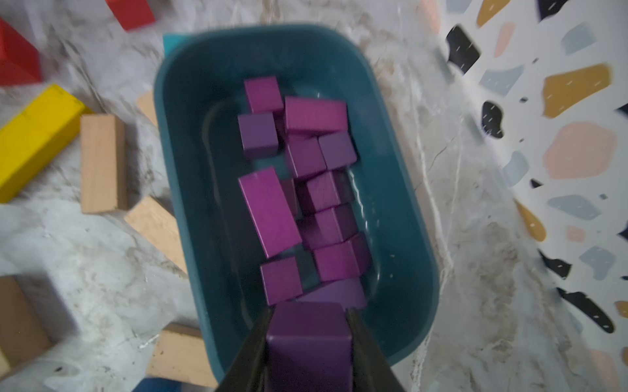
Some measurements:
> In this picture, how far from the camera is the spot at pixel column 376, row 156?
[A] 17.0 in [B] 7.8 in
[B]
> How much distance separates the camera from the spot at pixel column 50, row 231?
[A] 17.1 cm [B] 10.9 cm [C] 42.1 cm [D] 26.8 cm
[A]
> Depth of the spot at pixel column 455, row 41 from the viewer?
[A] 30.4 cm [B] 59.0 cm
[A]
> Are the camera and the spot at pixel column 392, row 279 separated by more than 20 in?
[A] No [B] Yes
[A]
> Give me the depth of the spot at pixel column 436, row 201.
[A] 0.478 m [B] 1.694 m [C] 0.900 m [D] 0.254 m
[D]
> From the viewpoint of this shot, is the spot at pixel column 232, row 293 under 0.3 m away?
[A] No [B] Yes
[B]
